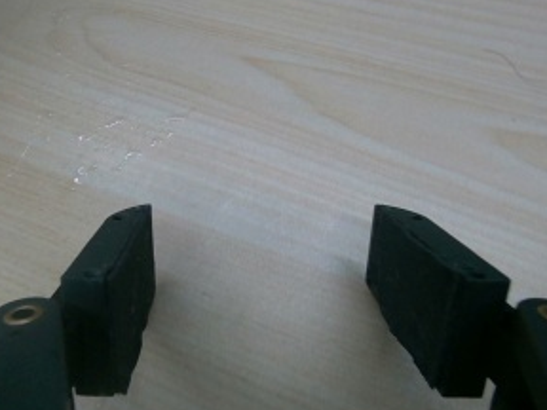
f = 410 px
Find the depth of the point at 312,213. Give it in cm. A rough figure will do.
12 cm.
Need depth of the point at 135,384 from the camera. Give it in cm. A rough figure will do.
9 cm.
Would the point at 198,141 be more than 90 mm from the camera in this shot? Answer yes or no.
Yes.
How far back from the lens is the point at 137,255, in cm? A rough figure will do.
8 cm.
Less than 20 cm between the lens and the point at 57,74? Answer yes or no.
Yes.
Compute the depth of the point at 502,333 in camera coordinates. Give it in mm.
69 mm.
